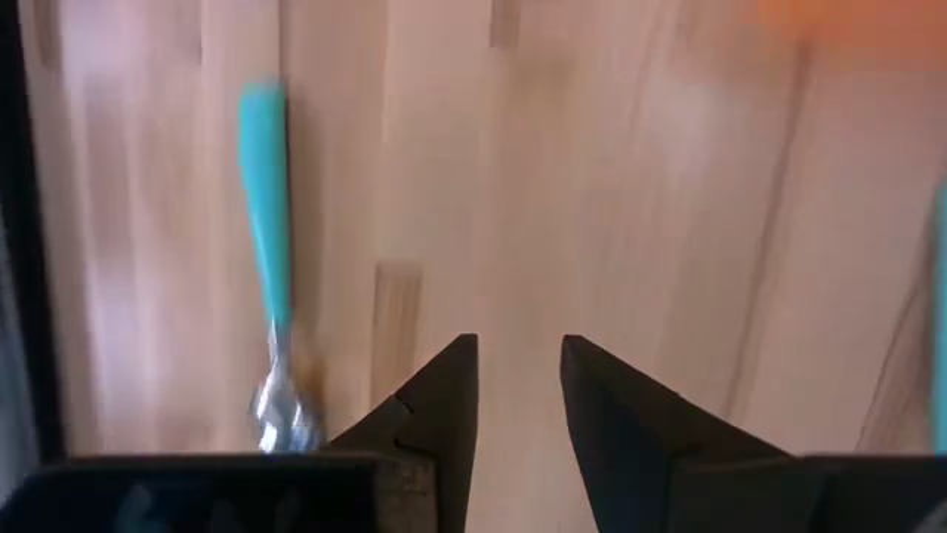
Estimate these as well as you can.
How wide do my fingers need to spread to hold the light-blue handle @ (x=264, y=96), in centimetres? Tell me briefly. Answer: Looks like 2.0 centimetres.
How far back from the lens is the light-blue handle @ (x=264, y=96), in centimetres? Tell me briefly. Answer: 21.9 centimetres from the camera.
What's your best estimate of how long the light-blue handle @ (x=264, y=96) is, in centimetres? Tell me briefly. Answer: Approximately 10.7 centimetres.
